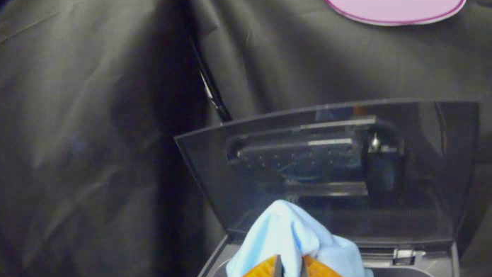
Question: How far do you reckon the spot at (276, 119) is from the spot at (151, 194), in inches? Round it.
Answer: Approx. 11 in.

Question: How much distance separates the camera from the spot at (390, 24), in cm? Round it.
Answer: Approx. 29 cm.

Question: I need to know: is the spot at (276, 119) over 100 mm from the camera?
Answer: Yes.

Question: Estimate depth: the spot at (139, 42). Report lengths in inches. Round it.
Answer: Approx. 14 in.

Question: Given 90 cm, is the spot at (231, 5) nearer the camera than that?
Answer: Yes.

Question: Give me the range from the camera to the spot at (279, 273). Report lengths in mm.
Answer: Approx. 100 mm.

